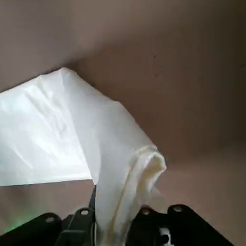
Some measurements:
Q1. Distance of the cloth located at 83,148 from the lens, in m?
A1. Around 0.172 metres.

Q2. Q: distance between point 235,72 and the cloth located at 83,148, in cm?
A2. Around 23.1 centimetres.

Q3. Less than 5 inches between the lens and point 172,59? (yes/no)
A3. No.

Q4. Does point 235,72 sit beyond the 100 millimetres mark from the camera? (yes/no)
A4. Yes.

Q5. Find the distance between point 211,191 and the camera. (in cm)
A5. Around 37.0 centimetres.

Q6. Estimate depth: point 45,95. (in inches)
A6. Around 15.1 inches.

